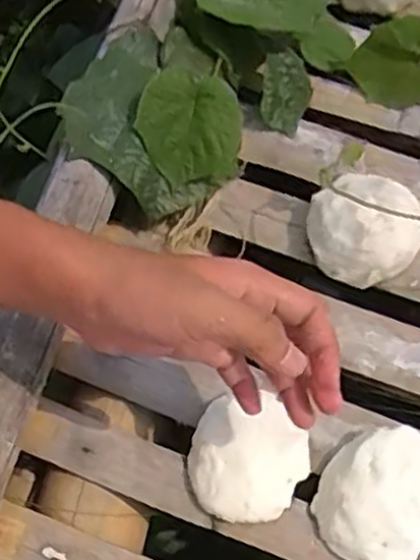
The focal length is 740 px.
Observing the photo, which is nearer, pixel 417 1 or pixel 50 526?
pixel 50 526

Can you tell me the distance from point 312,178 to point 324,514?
28.0cm

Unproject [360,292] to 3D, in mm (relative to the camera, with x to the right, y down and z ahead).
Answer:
(113, 12, 568)

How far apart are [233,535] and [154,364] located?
5.35 inches

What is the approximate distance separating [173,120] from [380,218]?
169 mm

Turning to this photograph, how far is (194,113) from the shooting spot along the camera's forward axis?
0.581 metres

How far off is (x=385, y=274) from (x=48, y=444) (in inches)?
10.77

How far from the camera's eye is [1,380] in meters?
0.480

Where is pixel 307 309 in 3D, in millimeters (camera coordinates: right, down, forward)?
(51, 17, 398)

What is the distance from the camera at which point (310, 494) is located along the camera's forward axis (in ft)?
1.656

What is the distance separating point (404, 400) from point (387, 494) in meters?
0.090

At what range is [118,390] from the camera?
0.538 meters

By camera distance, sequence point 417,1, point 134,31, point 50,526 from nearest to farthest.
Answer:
point 50,526, point 134,31, point 417,1

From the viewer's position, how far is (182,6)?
64.1 cm

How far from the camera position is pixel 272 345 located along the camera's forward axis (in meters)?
0.360

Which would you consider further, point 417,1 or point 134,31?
point 417,1

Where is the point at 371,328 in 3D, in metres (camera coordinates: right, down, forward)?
(0.119, 0.038, 0.556)

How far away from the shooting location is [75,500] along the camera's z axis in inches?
20.03

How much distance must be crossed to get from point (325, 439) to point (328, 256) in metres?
0.138

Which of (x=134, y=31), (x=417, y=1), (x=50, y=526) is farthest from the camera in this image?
(x=417, y=1)

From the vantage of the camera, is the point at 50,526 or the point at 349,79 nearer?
the point at 50,526

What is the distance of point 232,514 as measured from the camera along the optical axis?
478mm

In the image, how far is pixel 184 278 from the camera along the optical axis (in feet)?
1.204
